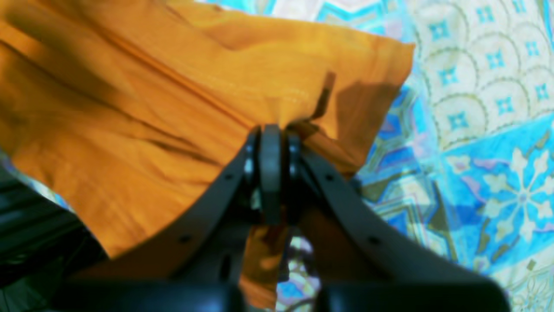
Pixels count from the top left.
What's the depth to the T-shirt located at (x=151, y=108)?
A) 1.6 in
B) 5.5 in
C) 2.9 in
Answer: B
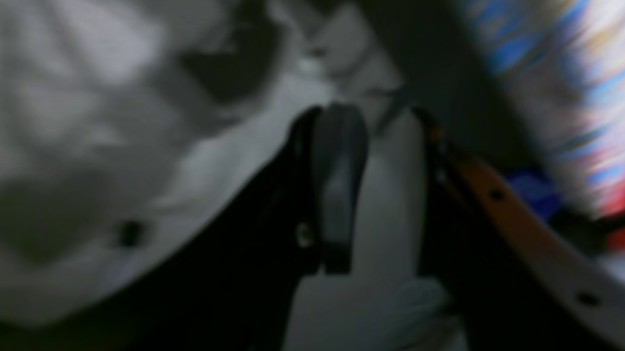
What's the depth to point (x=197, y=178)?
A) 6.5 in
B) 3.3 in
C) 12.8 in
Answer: A
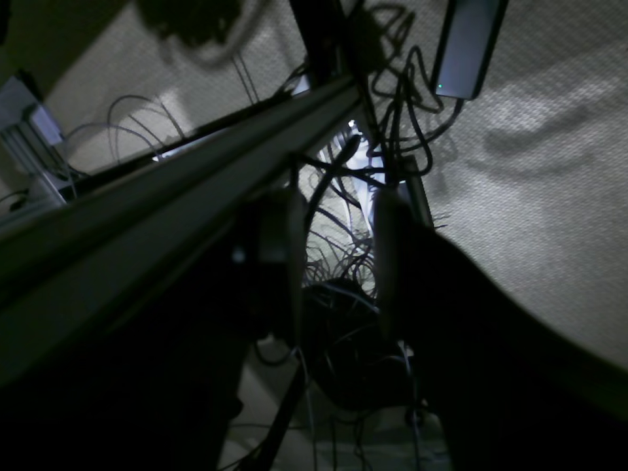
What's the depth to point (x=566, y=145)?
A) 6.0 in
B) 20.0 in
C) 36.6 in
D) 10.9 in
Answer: B
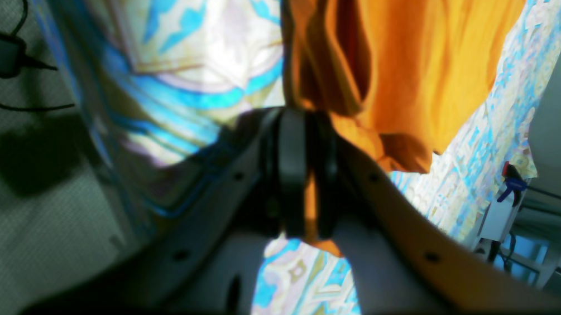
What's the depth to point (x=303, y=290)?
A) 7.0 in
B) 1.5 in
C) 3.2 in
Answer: A
